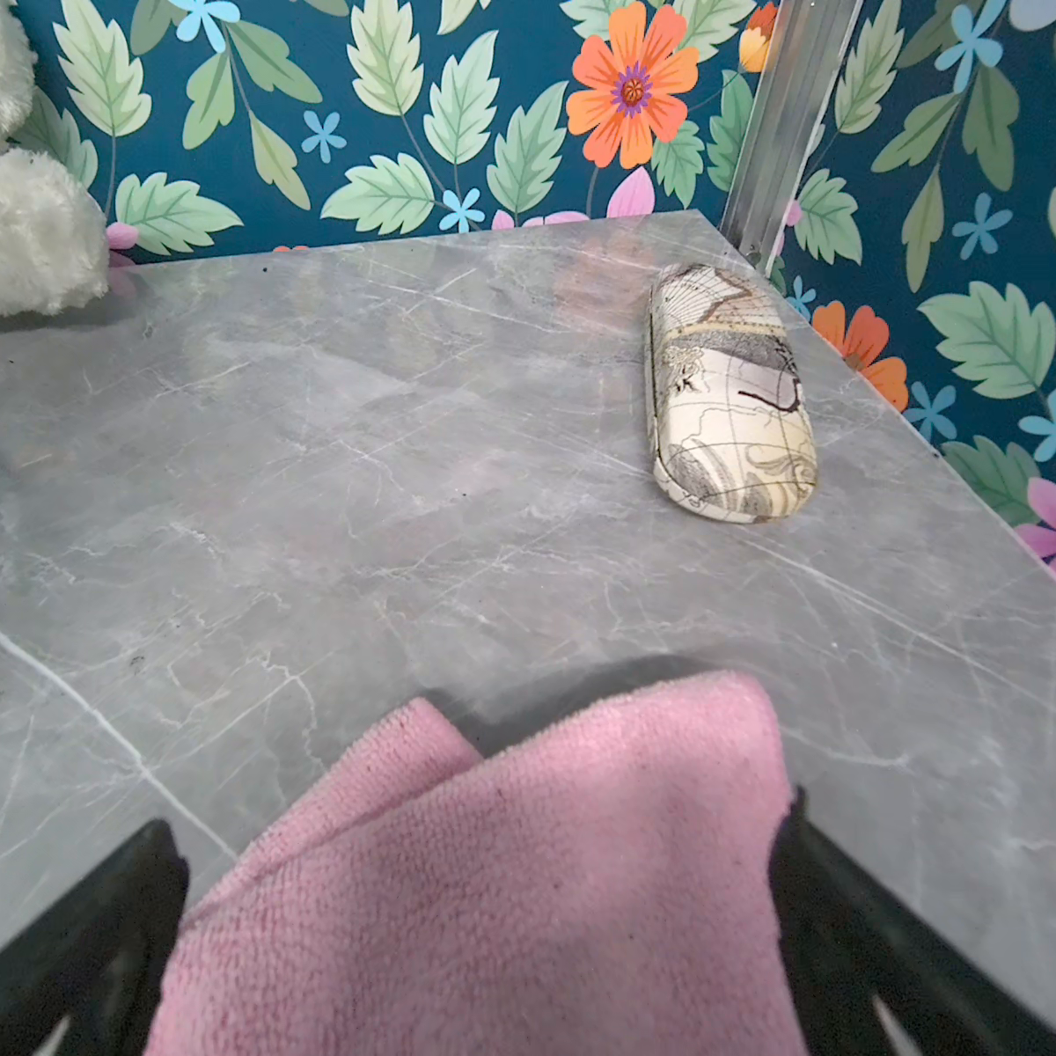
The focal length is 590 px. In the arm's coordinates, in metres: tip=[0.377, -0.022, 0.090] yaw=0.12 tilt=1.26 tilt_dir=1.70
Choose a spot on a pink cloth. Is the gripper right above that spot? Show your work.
Pink cloth: pixel (520, 904)
Going straight down, the gripper lands at: (462, 928)
Offset right in the image ≈ 0.013 m
Offset up in the image ≈ 0.004 m
Image right, in the arm's axes = (cos(yaw), sin(yaw)) = (cos(0.12), sin(0.12)) = (0.993, 0.120)
Image up, in the arm's axes = (-sin(yaw), cos(yaw)) = (-0.120, 0.993)
Move = offset right · image right + offset up · image up = 0.013 · (0.993, 0.120) + 0.004 · (-0.120, 0.993) = (0.012, 0.006) m
Goal = tip + move = (0.377, -0.022) + (0.012, 0.006) = (0.389, -0.016) m
Length of the move = √(0.012² + 0.006²) = 0.013 m
Lined up (within 0.02 m)? 0.013 < 0.02, so yes
